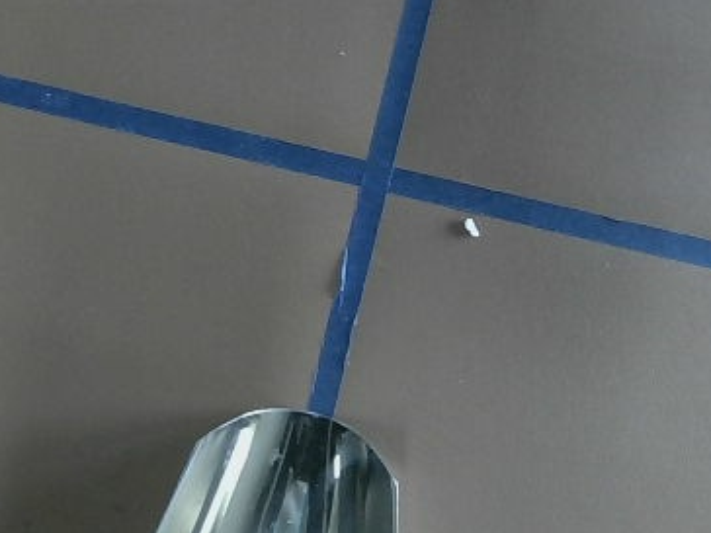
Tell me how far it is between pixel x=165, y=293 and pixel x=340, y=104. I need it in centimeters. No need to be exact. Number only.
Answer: 9
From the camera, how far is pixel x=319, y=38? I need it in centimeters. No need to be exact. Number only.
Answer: 33
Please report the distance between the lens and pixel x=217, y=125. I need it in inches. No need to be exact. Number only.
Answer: 13
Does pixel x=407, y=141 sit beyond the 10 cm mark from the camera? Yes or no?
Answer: yes
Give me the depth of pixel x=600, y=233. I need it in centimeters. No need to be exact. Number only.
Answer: 33
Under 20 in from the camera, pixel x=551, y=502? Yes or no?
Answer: yes
